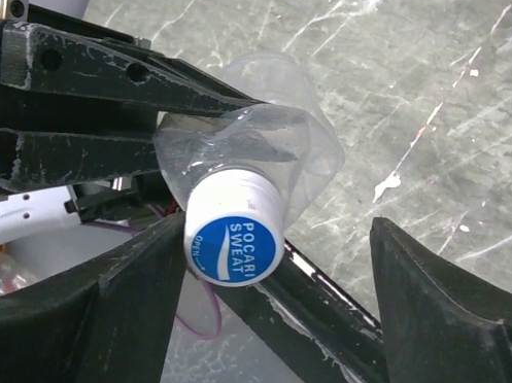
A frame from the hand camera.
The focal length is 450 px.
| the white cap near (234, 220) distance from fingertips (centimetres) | 2.7 |
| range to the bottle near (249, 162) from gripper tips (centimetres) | 2.4 |
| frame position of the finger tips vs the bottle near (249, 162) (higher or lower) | lower |
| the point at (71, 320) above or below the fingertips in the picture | below |
